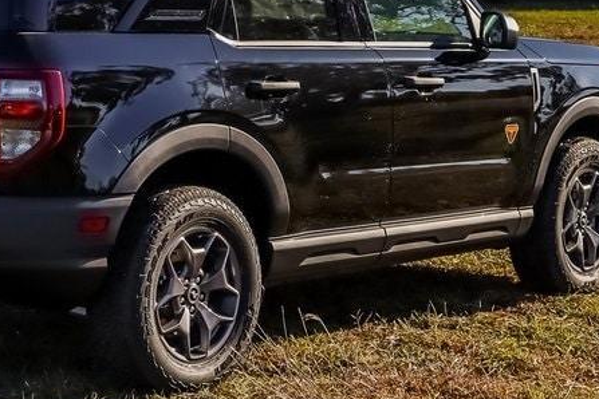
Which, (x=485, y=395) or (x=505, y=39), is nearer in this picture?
(x=485, y=395)

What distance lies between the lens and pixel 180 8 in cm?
613

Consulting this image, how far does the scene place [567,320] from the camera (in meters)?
7.33

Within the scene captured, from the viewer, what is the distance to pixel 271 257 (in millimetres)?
6404

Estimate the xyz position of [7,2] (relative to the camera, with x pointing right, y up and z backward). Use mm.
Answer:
(-1010, 684, -5663)

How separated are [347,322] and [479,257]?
1851 millimetres

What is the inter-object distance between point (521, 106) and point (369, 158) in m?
1.10

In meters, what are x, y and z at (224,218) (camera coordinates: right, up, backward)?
(-0.27, -0.07, -6.07)

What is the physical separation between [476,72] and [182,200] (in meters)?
1.91

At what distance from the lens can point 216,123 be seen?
6066mm

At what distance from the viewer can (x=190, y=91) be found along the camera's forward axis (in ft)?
19.6

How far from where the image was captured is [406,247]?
701 centimetres

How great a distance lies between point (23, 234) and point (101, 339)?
1.76ft

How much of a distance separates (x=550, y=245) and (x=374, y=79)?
148 cm

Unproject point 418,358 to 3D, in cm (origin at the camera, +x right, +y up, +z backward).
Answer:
(46, -62, -654)

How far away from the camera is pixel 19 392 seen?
5.87m

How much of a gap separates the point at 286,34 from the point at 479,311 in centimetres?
174

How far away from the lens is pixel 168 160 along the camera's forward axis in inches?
232

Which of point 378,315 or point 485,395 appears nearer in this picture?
point 485,395

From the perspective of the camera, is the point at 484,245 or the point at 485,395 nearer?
the point at 485,395

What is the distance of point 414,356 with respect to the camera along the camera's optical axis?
21.5 feet
